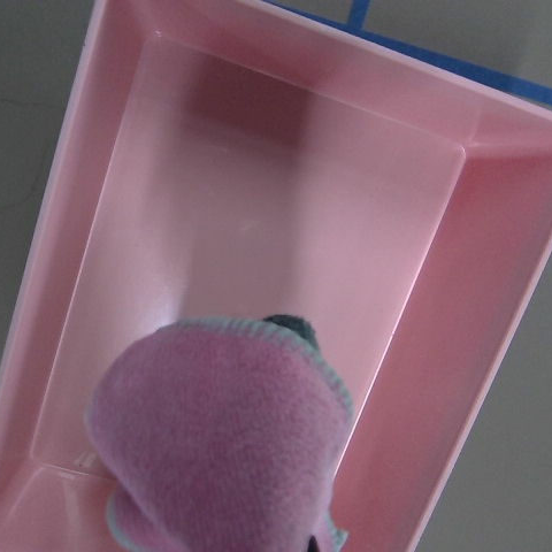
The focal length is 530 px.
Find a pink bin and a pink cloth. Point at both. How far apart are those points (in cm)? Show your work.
Pink bin: at (503, 289), depth: about 28.9 cm
Pink cloth: at (221, 442), depth: about 16.9 cm
Difference in the image plane: about 15.8 cm
Depth difference = 28.9 - 16.9 = 12.0 cm
Total distance = sqrt(difference in the image plane^2 + depth difference^2) = sqrt(15.8^2 + 12.0^2) = 19.8 cm
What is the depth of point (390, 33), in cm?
33.3
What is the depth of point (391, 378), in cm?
37.1
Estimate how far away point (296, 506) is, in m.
0.160
